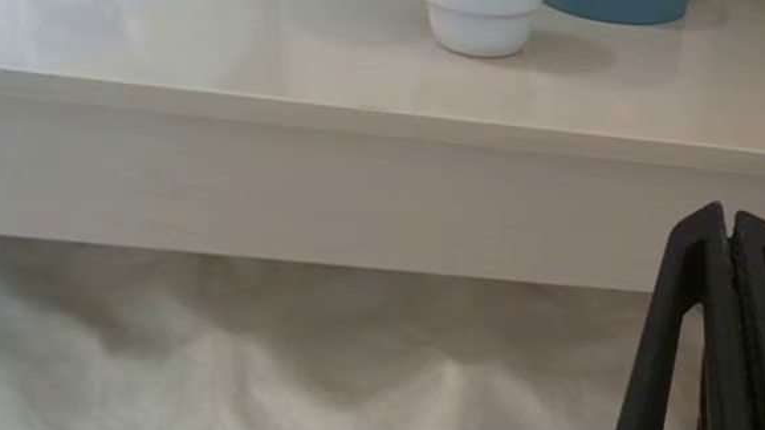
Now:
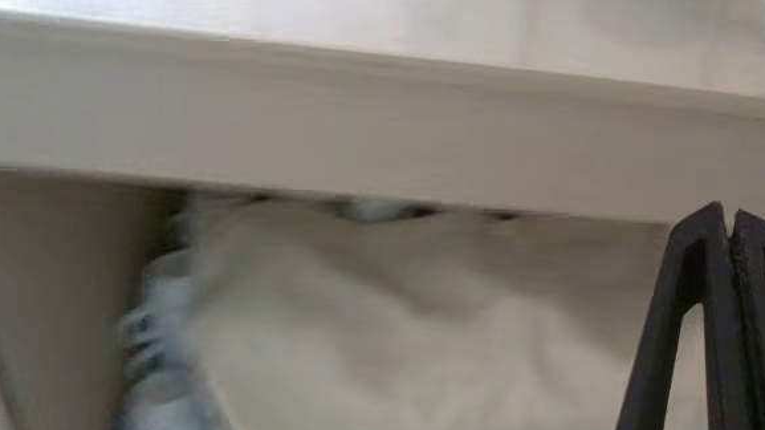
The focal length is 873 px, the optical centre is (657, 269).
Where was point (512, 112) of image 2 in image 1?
[47, 126]
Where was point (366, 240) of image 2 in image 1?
[75, 261]
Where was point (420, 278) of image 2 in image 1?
[125, 306]
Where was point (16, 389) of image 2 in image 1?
out of view
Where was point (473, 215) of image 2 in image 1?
hidden
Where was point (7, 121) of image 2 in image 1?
out of view
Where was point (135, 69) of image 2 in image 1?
out of view
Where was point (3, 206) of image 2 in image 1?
out of view
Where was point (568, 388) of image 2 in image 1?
out of view
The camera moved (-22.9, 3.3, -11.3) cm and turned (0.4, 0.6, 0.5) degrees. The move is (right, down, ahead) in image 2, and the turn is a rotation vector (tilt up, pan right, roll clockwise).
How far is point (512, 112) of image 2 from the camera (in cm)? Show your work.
Match in image 1: (47, 126)
Lens distortion: small
Corrected for the turn = (47, 126) rotated by (-0.4, -0.6, -0.5) degrees = (33, 137)
Disparity in x = 33 - 512 = -479 px
Pixels from centre = 33 - 657 = -624 px
Depth = (focal length · move right - pixels from centre · move ahead) / disparity = (873 · (-22.9) - (-624) · (-11.3)) / (-479) = (-19991.7 - 7051.2) / (-479) = -27042.9 / (-479) = 56.5 cm
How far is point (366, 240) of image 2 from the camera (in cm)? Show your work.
Match in image 1: (75, 261)
Lens distortion: small
Corrected for the turn = (75, 261) rotated by (-0.4, -0.6, -0.5) degrees = (62, 272)
Disparity in x = 62 - 366 = -304 px
Pixels from centre = 62 - 657 = -595 px
Depth = (focal length · move right - pixels from centre · move ahead) / disparity = (873 · (-22.9) - (-595) · (-11.3)) / (-304) = (-19991.7 - 6723.5) / (-304) = -26715.2 / (-304) = 87.9 cm
